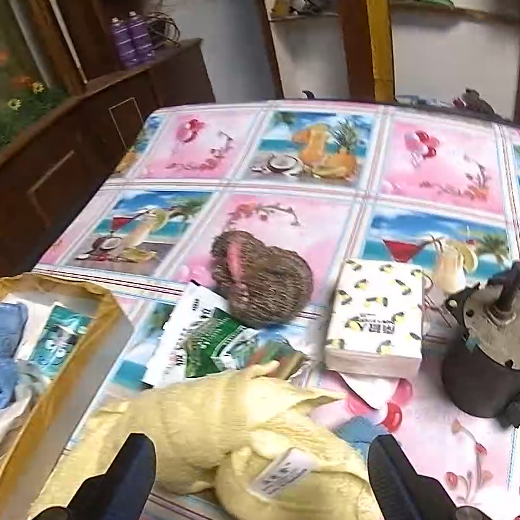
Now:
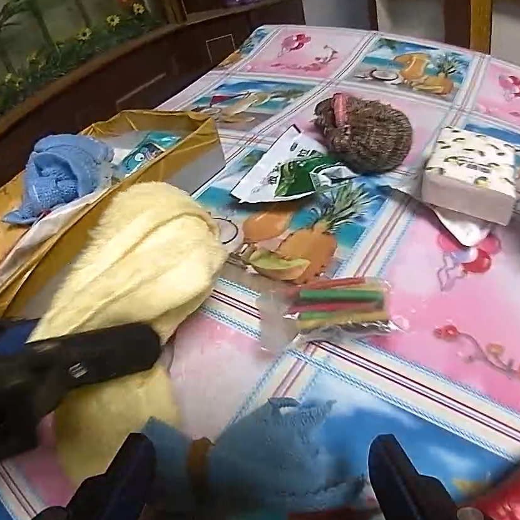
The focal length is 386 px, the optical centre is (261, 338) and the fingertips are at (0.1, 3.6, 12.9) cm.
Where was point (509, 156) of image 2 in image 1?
[415, 291]
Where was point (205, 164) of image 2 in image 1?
[113, 345]
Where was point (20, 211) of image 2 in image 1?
out of view
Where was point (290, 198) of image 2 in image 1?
[198, 378]
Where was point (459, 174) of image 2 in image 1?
[361, 343]
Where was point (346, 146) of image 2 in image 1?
[246, 310]
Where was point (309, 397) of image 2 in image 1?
out of view
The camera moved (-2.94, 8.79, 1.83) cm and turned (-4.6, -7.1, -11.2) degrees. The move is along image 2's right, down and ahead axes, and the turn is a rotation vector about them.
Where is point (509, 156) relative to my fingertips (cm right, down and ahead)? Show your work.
Same point in image 1: (415, 291)
Lens distortion: too large to triangulate
Depth by eye ≈ 18.2 cm
Right of the camera ≈ 15.3 cm
Down from the camera ≈ -11.3 cm
From the fingertips = (right, down, depth) − fingertips = (15.3, -11.3, 18.2) − (0.1, 3.6, 12.9) = (15.2, -14.9, 5.3) cm
Would closing now pinch that exact spot? no
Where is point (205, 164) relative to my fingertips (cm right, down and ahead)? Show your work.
Same point in image 1: (113, 345)
Lens distortion: too large to triangulate
Depth by eye ≈ 25.8 cm
Right of the camera ≈ -4.1 cm
Down from the camera ≈ -12.6 cm
From the fingertips = (right, down, depth) − fingertips = (-4.1, -12.6, 25.8) − (0.1, 3.6, 12.9) = (-4.2, -16.2, 12.9) cm
Would closing now pinch that exact spot? no
